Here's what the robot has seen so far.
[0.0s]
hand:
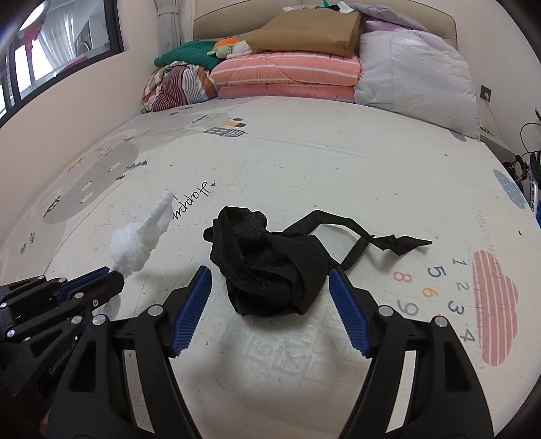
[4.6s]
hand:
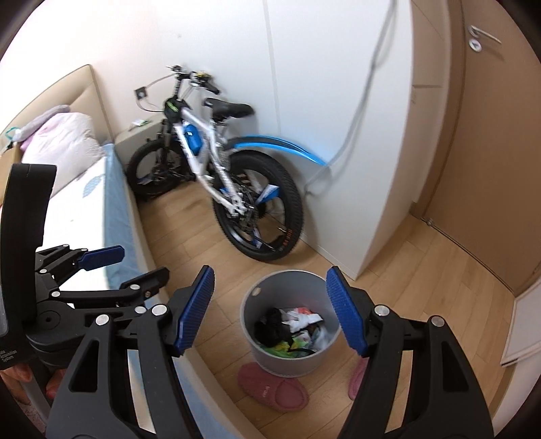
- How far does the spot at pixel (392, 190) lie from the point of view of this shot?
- 44.8cm
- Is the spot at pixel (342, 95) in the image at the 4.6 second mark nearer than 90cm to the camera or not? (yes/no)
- yes
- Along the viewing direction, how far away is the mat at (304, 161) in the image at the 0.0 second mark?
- 33.3cm
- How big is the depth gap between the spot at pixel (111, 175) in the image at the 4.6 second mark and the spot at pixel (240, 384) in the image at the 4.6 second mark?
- 16.1cm
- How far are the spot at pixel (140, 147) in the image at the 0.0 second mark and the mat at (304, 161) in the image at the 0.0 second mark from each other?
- 47.2cm
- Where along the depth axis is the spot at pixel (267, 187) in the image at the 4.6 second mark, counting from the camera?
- 70.0cm
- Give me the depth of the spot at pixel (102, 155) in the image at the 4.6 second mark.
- 73.4cm
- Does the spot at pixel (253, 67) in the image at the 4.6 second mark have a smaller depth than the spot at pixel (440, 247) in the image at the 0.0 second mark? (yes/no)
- no
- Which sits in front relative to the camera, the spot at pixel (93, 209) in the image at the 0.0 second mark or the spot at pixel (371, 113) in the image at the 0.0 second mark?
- the spot at pixel (93, 209) in the image at the 0.0 second mark
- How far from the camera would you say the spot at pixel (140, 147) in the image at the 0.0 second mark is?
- 49.1cm
